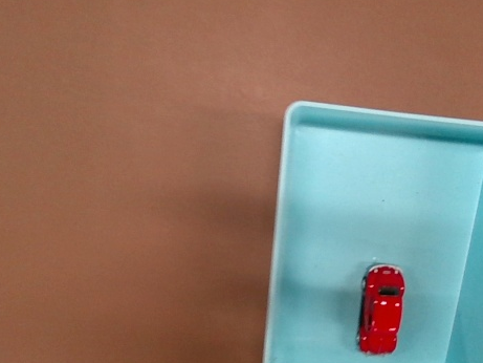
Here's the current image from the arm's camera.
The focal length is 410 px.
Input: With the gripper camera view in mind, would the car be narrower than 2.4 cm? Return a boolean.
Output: False
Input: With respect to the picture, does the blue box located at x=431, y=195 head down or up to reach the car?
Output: down
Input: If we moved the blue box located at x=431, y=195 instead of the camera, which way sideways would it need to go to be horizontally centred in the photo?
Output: left
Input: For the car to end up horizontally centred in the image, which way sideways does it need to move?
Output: left
